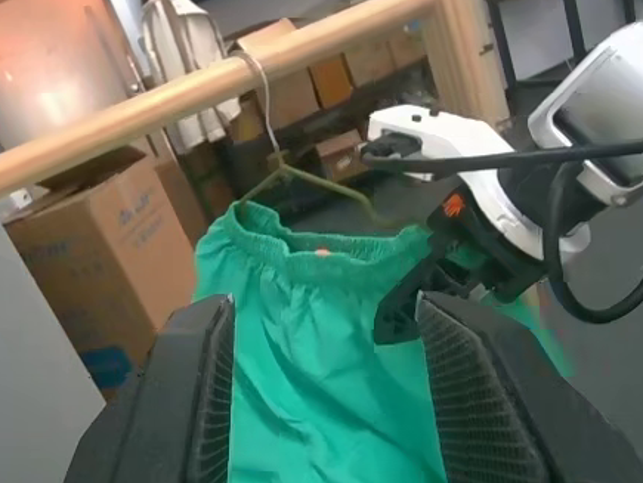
How far away from the viewer does the wooden rail at pixel 104,126 sit?
A: 399 millimeters
B: 48 millimeters
C: 97 millimeters
D: 197 millimeters
-> A
So how far away from us is point 158,358 in this picture?
A: 130 millimeters
B: 221 millimeters
C: 376 millimeters
D: 76 millimeters
-> D
What is the depth value of point 454,455?
A: 195 millimeters
B: 91 millimeters
-> B
For the log: distance between point 368,482 and the wooden rail at pixel 104,126?
A: 295 millimeters
B: 1010 millimeters
C: 546 millimeters
D: 1867 millimeters
-> A
